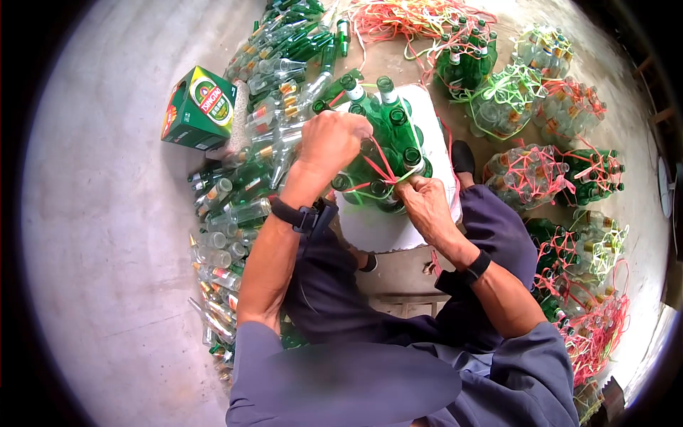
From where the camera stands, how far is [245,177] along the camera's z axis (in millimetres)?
809

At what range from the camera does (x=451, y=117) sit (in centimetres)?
71.1

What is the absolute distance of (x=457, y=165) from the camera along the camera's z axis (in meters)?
0.650

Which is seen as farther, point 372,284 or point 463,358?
point 372,284

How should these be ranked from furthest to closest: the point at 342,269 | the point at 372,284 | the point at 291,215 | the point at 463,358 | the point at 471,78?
the point at 372,284 > the point at 471,78 > the point at 342,269 > the point at 463,358 > the point at 291,215

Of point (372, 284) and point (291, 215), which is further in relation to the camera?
point (372, 284)

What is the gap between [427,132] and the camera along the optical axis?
537 millimetres

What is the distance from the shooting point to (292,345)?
2.546 ft

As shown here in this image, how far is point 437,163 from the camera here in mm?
533

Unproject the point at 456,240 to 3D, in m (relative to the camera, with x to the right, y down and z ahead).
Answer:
(0.134, 0.035, 0.271)

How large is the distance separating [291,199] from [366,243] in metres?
0.336

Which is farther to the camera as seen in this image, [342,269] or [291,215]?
[342,269]

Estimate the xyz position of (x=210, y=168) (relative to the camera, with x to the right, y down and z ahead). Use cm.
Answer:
(-72.0, -22.4, 89.3)

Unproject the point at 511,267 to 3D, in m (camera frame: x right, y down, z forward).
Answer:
(0.235, 0.081, 0.263)

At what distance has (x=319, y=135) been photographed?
274 millimetres

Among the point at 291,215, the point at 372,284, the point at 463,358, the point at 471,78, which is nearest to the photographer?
the point at 291,215

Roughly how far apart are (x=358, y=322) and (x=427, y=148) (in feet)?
1.471

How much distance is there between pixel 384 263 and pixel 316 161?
1.992 ft

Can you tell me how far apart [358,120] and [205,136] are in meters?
0.762

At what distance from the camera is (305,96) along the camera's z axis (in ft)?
2.747

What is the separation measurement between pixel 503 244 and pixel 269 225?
1.174ft

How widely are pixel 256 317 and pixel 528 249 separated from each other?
1.382 feet

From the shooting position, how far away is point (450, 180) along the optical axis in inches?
20.59
